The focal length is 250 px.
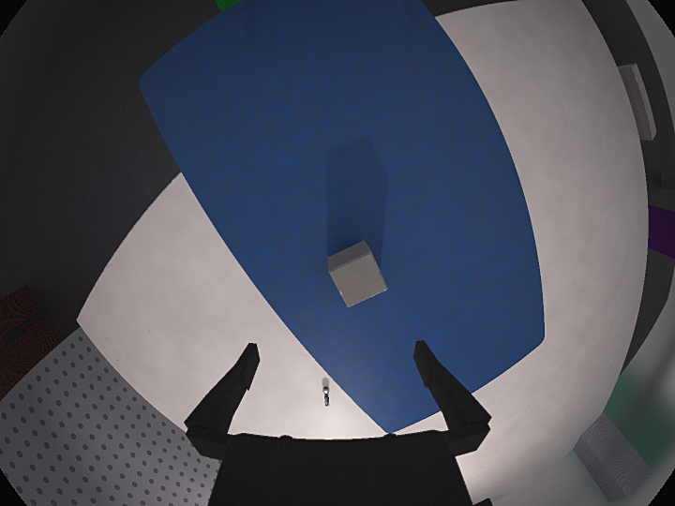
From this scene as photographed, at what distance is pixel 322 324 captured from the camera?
0.732ft

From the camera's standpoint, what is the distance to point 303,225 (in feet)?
0.642

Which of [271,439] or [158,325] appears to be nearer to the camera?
[271,439]

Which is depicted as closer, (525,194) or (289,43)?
(289,43)

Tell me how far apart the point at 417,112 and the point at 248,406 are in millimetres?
361

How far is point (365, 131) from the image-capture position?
0.579 feet

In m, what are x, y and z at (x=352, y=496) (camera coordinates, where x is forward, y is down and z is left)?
(0.042, 0.062, -0.004)

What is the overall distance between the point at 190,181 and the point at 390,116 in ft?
0.563

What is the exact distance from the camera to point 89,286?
85.3 centimetres

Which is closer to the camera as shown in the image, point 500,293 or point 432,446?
point 432,446

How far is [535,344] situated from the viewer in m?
0.259

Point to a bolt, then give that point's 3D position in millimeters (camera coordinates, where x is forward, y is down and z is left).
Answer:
[326,394], at (245, 157, 12)

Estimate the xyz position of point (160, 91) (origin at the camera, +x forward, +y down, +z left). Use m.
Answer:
(0.150, -0.145, 0.159)

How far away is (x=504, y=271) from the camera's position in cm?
21.9

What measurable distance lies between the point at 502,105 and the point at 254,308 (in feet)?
0.998

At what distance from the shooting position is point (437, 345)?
24.0cm

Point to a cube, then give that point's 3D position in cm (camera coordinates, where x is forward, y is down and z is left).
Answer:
(356, 274), at (17.4, 1.5, -1.4)

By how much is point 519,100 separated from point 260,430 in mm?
503

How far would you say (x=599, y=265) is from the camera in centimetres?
23.3
